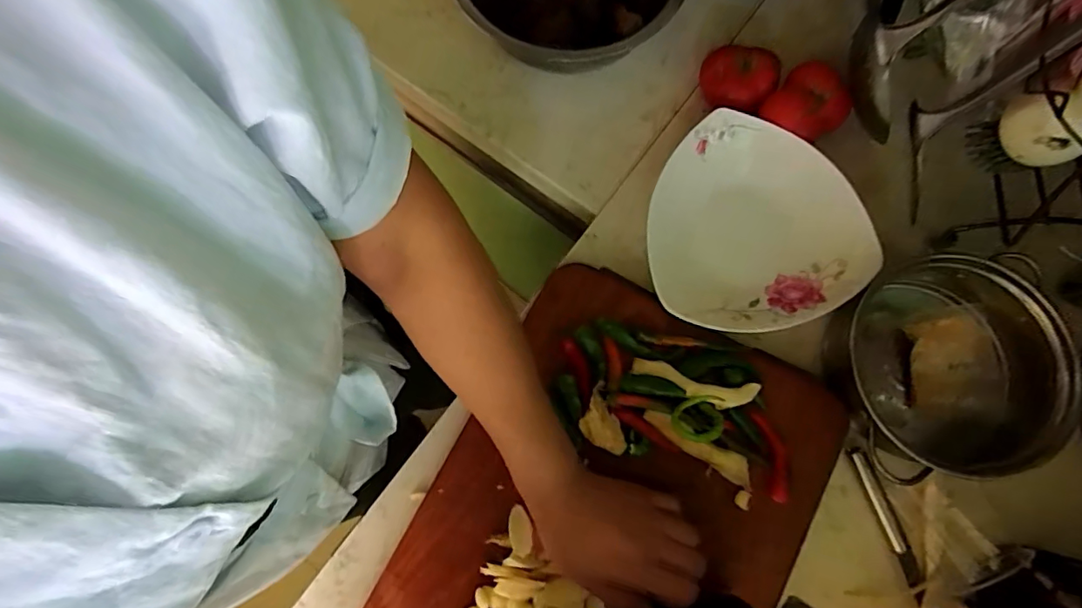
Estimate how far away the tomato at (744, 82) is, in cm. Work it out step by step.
Edges: (698, 77), (780, 77)
Physical size ≈ 7.9 cm
Size in pixels = 780 − 698 = 82 px
Focal length ≈ 510 px
Depth = focal length × physical size / size in pixels = 510 × 7.9 / 82 = 49.1 cm
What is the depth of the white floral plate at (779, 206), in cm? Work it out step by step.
Edges: (646, 250), (882, 250)
Physical size ≈ 21.6 cm
Size in pixels = 882 − 646 = 236 px
Depth = focal length × physical size / size in pixels = 510 × 21.6 / 236 = 46.7 cm
